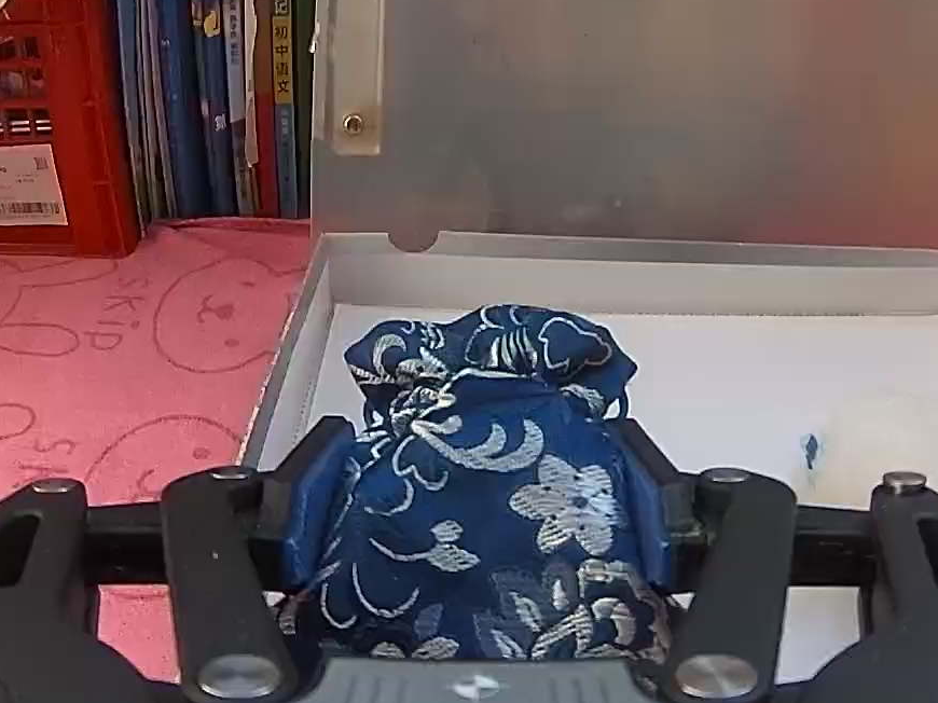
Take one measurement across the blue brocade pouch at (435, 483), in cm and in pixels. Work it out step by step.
Actual span ≈ 5.3 cm
Edges: (294, 483), (656, 483)
Span in pixels = 656 - 294 = 362 px
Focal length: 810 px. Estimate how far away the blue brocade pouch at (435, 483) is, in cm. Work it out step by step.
Distance from the camera = focal length * actual span / span in pixels = 810 * 5.3 / 362 = 11.9 cm
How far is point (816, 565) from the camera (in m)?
0.092
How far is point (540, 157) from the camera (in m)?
0.351
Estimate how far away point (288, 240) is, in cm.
36.4
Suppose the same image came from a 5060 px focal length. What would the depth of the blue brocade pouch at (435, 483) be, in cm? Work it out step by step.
Distance from the camera = focal length * actual span / span in pixels = 5060 * 5.3 / 362 = 74.1 cm
